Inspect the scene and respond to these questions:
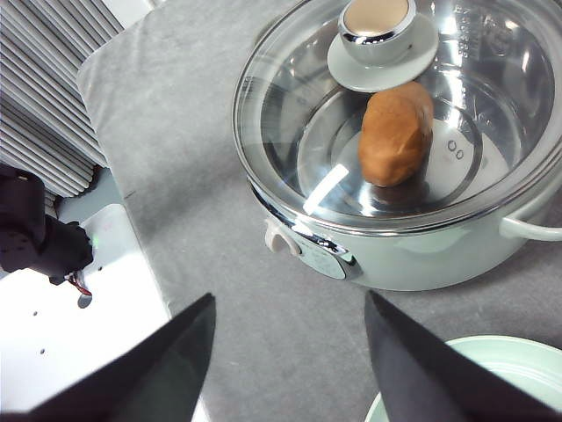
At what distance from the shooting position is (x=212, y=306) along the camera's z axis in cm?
11.9

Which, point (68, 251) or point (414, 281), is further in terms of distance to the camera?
point (68, 251)

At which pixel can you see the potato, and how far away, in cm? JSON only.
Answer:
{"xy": [397, 132], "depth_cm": 30.3}

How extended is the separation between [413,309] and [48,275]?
1.308ft

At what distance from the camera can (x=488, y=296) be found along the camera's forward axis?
327 mm

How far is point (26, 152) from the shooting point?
1.365 metres

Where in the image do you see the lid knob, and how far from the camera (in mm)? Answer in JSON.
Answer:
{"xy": [378, 26], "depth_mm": 233}

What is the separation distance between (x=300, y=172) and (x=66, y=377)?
1.059ft

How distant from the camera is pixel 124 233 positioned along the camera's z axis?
480 mm

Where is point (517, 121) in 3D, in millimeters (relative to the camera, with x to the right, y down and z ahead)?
(180, -69, 313)

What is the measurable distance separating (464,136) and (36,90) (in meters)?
1.342

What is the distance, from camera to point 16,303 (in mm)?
481

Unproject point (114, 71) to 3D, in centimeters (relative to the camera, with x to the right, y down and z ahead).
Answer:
(-27.6, -21.9, 63.3)

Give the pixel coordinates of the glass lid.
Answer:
(439, 123)

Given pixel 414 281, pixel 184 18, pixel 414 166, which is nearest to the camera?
pixel 414 281

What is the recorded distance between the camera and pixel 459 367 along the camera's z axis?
81 mm

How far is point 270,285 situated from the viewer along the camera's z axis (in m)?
0.392

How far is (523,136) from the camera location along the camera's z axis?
0.973ft

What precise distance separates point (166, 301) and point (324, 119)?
0.824ft

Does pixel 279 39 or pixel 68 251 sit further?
pixel 68 251
